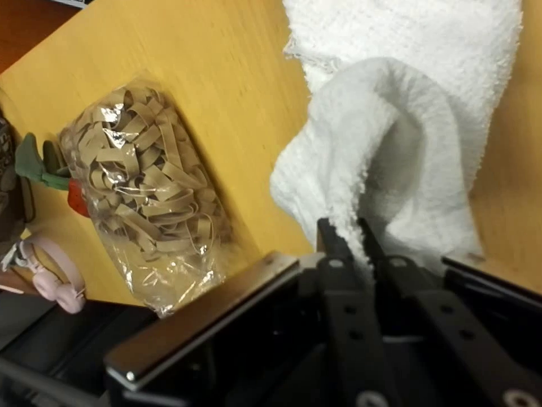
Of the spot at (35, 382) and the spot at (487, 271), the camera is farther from the spot at (35, 382).
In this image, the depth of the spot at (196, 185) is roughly 44.0 cm.
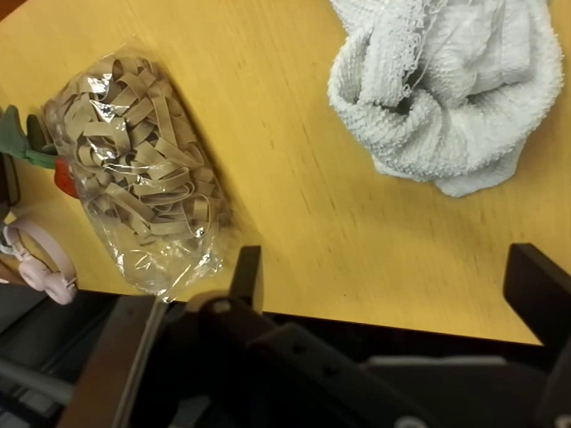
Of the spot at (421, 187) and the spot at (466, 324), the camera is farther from the spot at (466, 324).
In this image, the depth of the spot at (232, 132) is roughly 45.8 cm.
